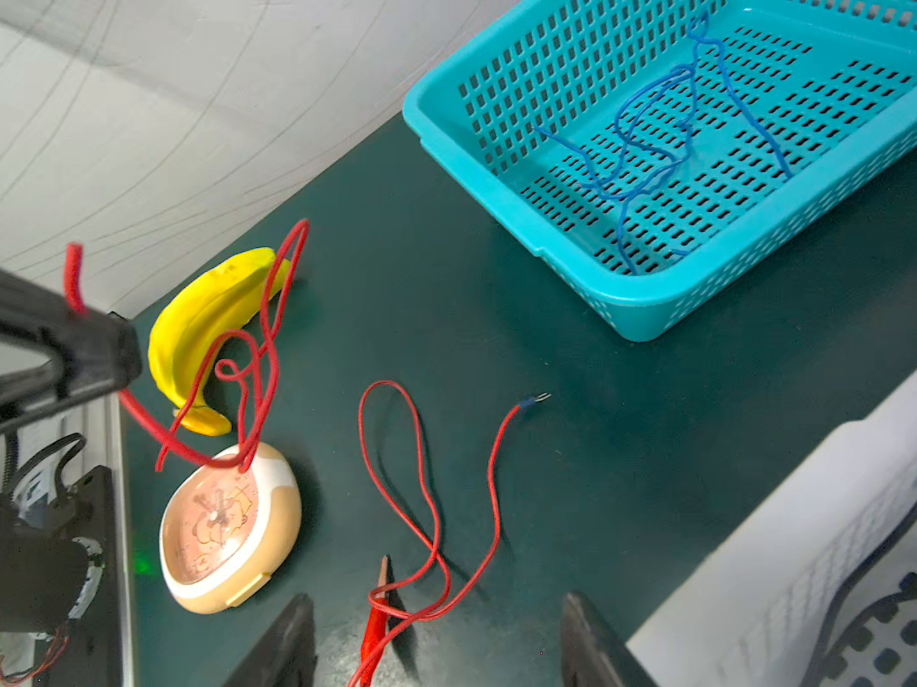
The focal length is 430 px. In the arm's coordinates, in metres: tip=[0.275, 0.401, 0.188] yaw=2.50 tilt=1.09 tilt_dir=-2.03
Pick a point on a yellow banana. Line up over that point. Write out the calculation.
Yellow banana: pixel (204, 313)
Going straight down, the gripper lands at: (541, 652)
Offset right in the image ≈ -0.263 m
Offset up in the image ≈ 0.257 m
Image right, in the arm's axes = (cos(yaw), sin(yaw)) = (cos(2.50), sin(2.50)) = (-0.801, 0.598)
Image up, in the arm's axes = (-sin(yaw), cos(yaw)) = (-0.598, -0.801)
Move = offset right · image right + offset up · image up = -0.263 · (-0.801, 0.598) + 0.257 · (-0.598, -0.801) = (0.057, -0.363) m
Goal = tip + move = (0.275, 0.401) + (0.057, -0.363) = (0.332, 0.038) m
Length of the move = √(0.057² + (-0.363)²) = 0.367 m
Lined up to begin with (within 0.02 m)? 0.367 ≥ 0.02, so no
